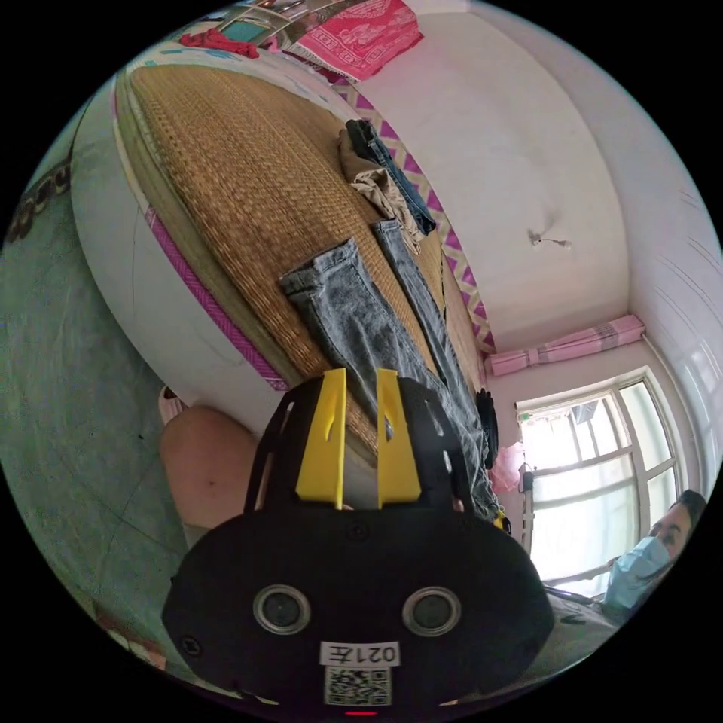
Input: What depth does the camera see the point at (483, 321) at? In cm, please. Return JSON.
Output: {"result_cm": 247.1}
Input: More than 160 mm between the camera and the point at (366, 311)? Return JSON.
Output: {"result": true}
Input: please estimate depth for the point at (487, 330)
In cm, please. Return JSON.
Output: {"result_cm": 253.9}
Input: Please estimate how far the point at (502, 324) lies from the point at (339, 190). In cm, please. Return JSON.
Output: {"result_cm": 278.8}
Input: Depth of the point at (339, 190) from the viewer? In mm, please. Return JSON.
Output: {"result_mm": 355}
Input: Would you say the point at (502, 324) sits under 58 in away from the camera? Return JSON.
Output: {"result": false}
